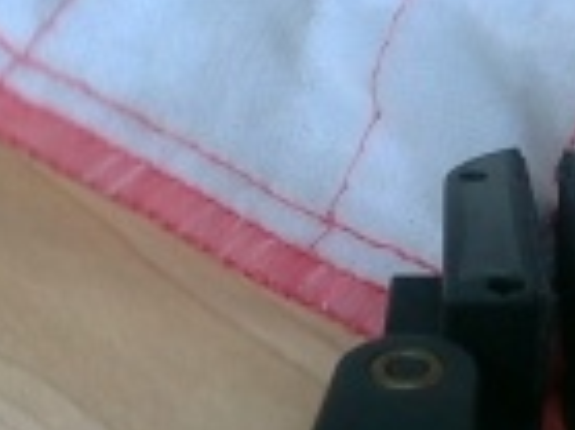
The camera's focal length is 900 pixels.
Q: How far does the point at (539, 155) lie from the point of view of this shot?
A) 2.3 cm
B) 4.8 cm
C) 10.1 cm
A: C
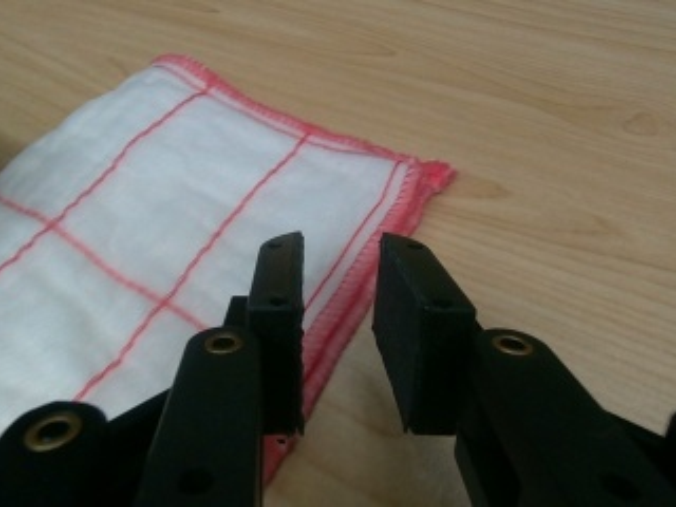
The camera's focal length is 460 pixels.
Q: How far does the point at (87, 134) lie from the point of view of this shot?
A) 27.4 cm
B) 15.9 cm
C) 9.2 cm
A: B
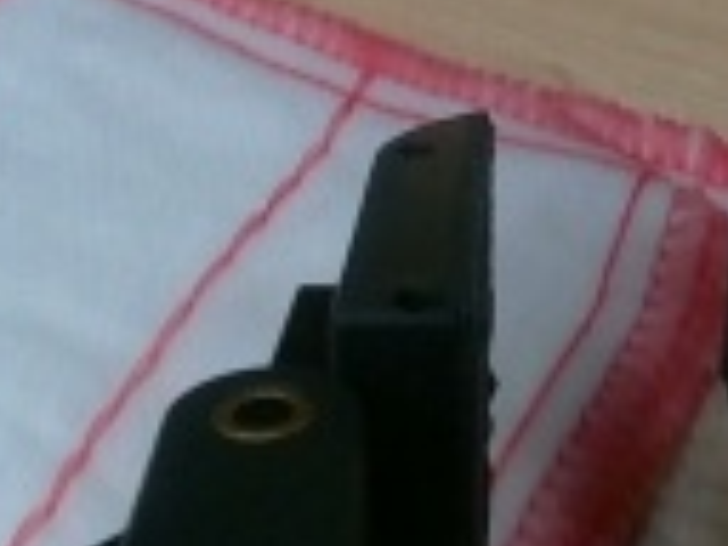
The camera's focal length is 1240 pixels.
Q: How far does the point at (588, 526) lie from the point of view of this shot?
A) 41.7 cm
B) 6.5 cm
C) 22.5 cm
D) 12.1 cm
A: D
